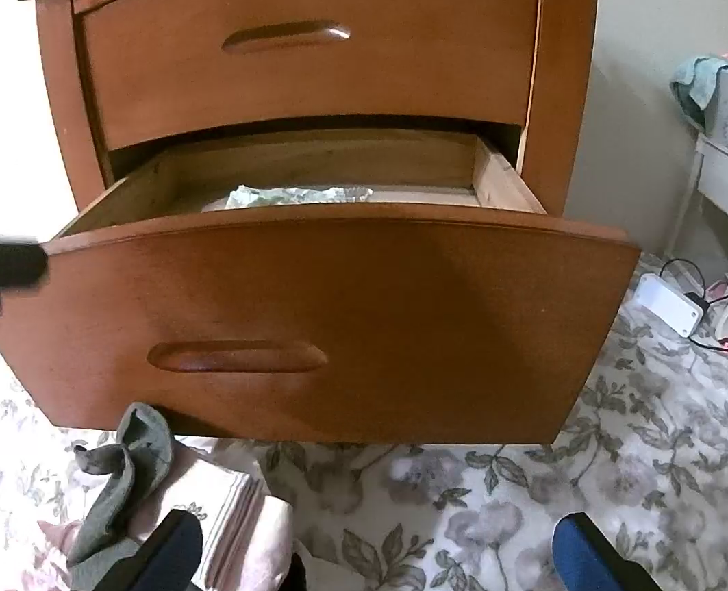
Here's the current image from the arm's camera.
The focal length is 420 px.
How far does the camera sit from the spot at (71, 288) (mm)? Digits only.
184

what is distance of the spot at (498, 287) to the camera
Report lengths in mm. Digits only.
177

I'd like the distance from the camera to the spot at (18, 286). Report lengths in mm. Digits only.
106

